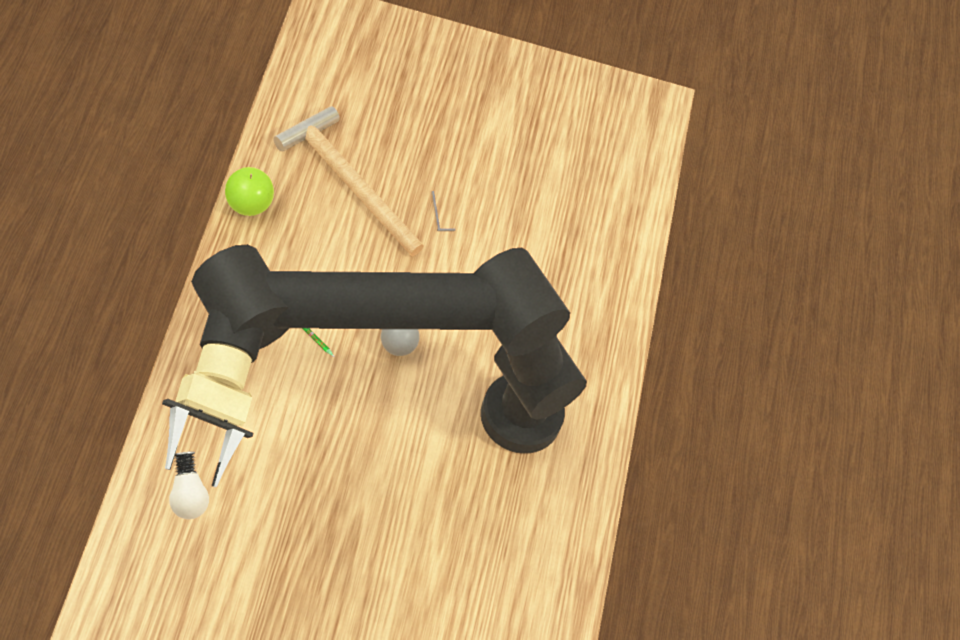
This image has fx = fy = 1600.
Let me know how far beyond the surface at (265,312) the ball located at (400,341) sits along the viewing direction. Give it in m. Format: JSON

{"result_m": 0.41}

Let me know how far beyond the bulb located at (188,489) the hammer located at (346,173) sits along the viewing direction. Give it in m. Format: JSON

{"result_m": 0.63}

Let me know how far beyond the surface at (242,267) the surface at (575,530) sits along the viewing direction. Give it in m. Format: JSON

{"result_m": 0.33}

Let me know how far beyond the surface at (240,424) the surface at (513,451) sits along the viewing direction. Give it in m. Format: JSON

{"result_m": 0.39}

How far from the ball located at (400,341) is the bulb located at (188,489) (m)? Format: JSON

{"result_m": 0.54}

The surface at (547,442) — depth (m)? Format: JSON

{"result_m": 2.28}

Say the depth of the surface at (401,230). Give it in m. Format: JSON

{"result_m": 2.43}

